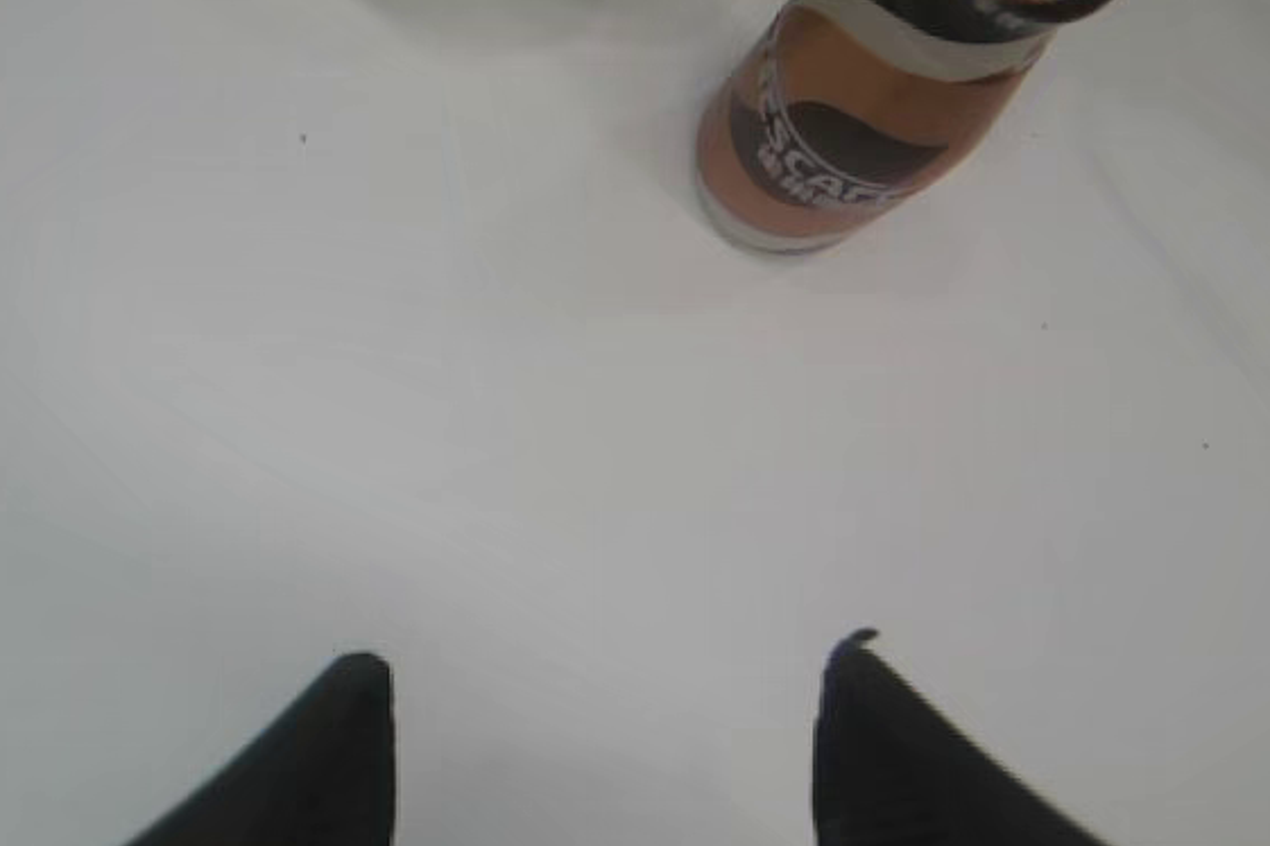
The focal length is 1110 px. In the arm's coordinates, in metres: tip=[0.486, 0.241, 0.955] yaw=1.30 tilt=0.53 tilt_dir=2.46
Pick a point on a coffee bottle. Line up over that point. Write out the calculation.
Coffee bottle: pixel (886, 68)
Where the gripper would land: (436, 629)
Error right in the picture: about 0.083 m
Error up in the picture: about 0.125 m
Picture right, in the arm's axes = (cos(yaw), sin(yaw)) = (cos(1.30), sin(1.30)) = (0.267, 0.964)
Picture up, in the arm's axes = (-sin(yaw), cos(yaw)) = (-0.964, 0.267)
Move = error right * picture right + error up * picture up = 0.083 * (0.267, 0.964) + 0.125 * (-0.964, 0.267) = (-0.098, 0.113) m
New position = tip + move = (0.486, 0.241) + (-0.098, 0.113) = (0.388, 0.354) m
Length of the move = sqrt((-0.098)^2 + 0.113^2) = 0.150 m
Already lined up (within 0.02 m)? 0.150 >= 0.02, so no
